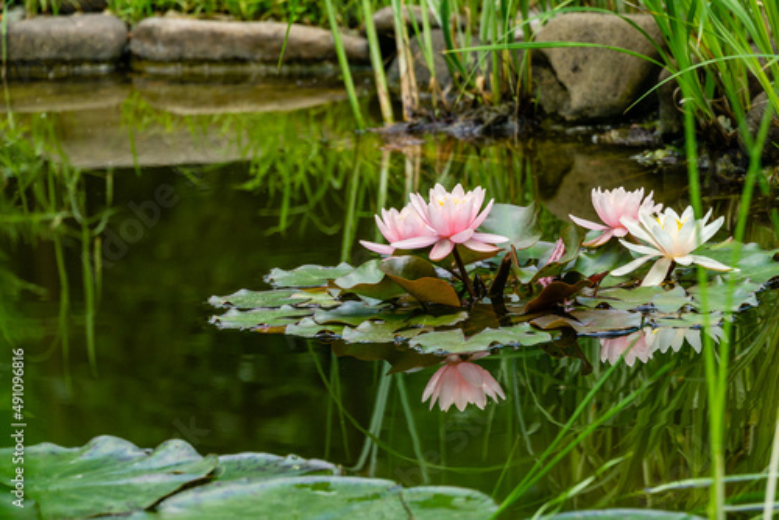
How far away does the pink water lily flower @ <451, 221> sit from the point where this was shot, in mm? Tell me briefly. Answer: In this image, the depth of the pink water lily flower @ <451, 221> is roughly 1452 mm.
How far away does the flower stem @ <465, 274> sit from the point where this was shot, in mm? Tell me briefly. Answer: In this image, the depth of the flower stem @ <465, 274> is roughly 1506 mm.
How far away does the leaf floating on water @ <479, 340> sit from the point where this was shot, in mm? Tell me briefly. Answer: In this image, the depth of the leaf floating on water @ <479, 340> is roughly 1380 mm.
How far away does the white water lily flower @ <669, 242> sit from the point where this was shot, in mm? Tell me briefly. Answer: In this image, the depth of the white water lily flower @ <669, 242> is roughly 1465 mm.
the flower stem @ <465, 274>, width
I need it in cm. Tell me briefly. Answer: The flower stem @ <465, 274> is roughly 0.8 cm across.
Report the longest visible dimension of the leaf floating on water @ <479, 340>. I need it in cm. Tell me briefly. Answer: The object referred to as the leaf floating on water @ <479, 340> is roughly 14.0 cm long.
